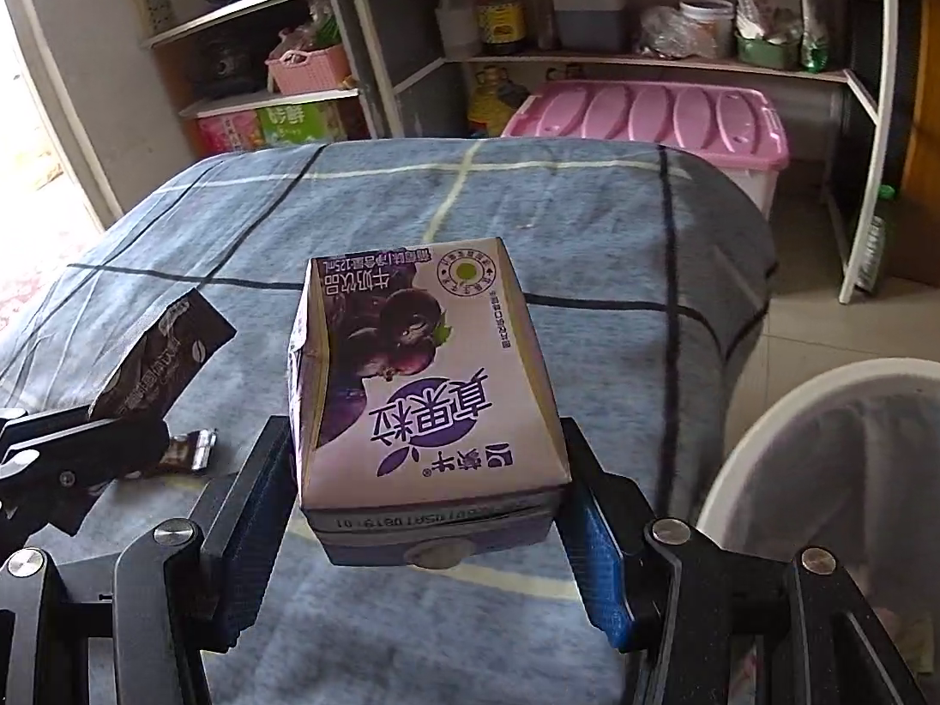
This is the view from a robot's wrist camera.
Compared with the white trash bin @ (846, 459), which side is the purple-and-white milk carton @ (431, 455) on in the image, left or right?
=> left
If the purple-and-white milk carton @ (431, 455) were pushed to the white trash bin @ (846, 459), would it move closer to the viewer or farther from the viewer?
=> farther
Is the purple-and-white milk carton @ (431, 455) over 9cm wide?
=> no
